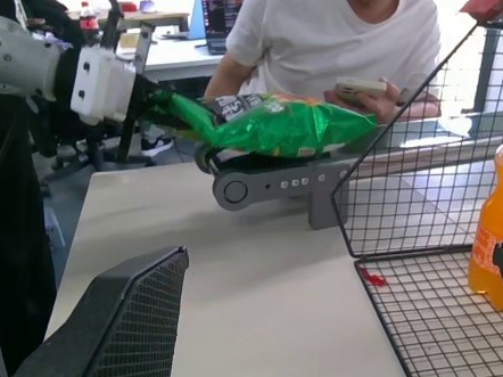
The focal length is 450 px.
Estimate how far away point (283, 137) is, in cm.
40.6
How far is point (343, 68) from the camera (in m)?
0.89
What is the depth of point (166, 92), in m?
0.39
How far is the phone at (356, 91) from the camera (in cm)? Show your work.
Real size ~ 8.7 cm
Opposite edges: (334, 89), (383, 95)
Size in the image = sqrt((383 - 334)**2 + (95 - 89)**2) = 49 px
Distance = focal length * real size / size in the image = 450 * 8.7 / 49 = 79.9 cm
